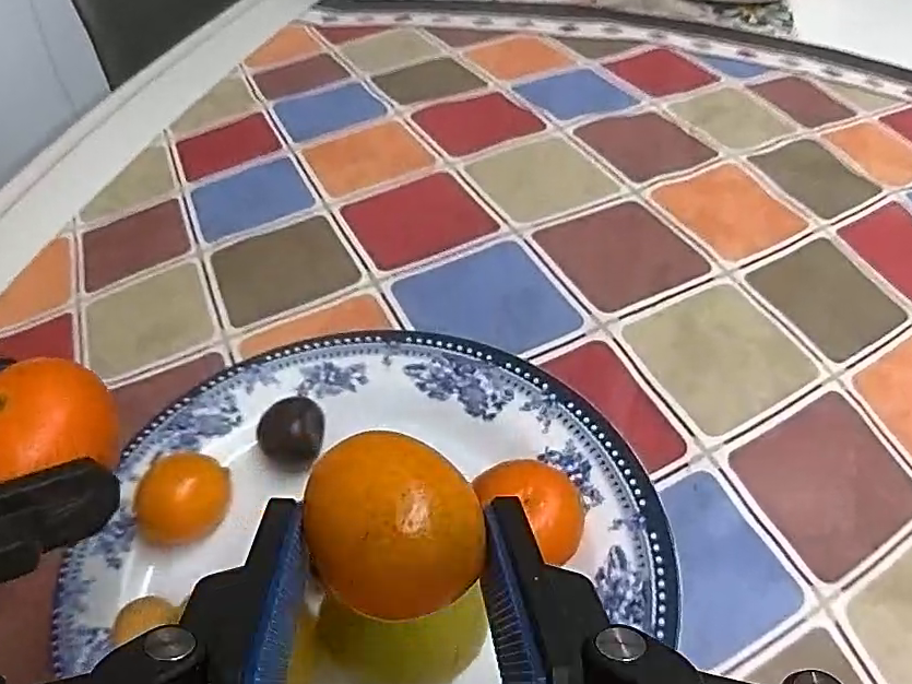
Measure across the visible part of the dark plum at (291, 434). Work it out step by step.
True size ≈ 2.7 cm
Edge pixels: (268, 458), (319, 407)
Apparent size = √((319 - 268)² + (458 - 407)²) = 72 px
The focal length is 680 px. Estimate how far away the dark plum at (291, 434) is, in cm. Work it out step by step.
Depth = focal length · true size / apparent size = 680 · 2.7 / 72 = 25.5 cm
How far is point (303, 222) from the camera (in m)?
0.365
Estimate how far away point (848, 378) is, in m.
0.243
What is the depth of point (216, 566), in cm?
22.8
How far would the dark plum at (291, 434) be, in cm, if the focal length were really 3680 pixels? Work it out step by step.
Depth = focal length · true size / apparent size = 3680 · 2.7 / 72 = 138.0 cm
